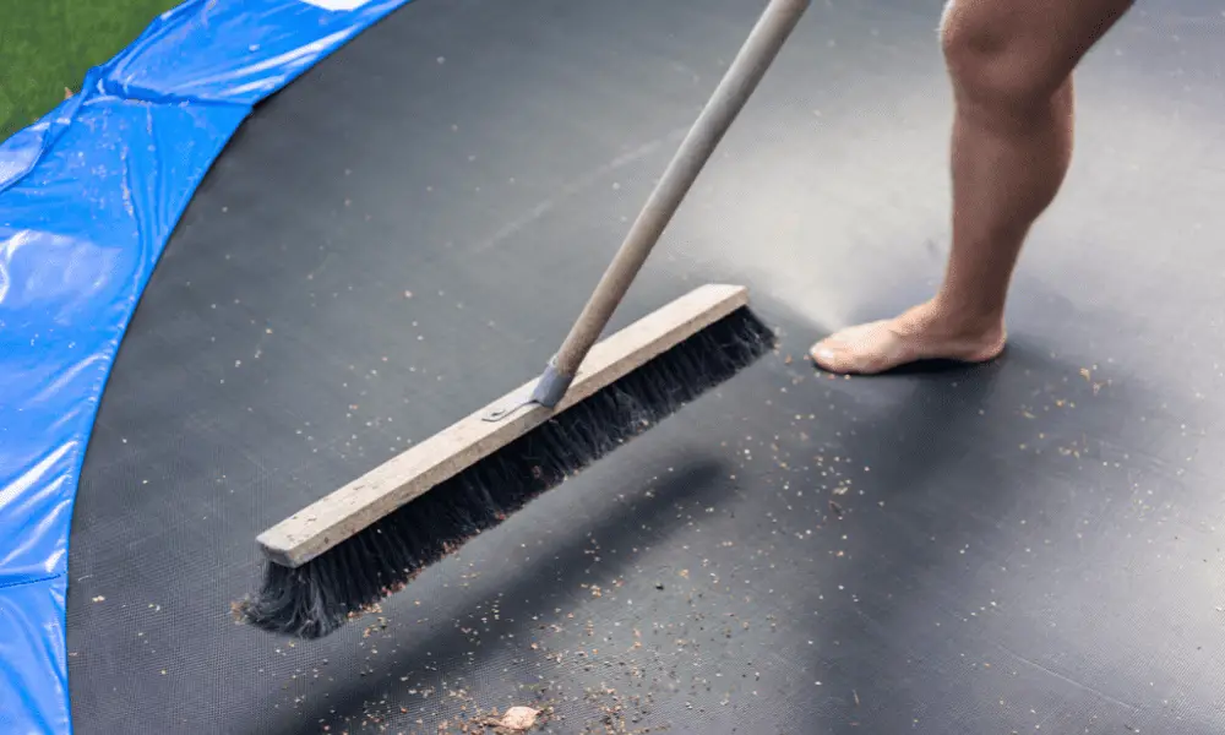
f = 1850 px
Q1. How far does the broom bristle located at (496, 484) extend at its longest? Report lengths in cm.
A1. 59.1 cm

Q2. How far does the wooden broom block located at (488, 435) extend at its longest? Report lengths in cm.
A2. 53.9 cm

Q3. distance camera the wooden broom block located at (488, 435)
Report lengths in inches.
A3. 71.9 in

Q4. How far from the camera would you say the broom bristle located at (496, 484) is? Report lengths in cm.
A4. 186.7 cm

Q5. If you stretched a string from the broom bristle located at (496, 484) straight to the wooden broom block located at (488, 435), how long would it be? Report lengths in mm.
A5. 66 mm

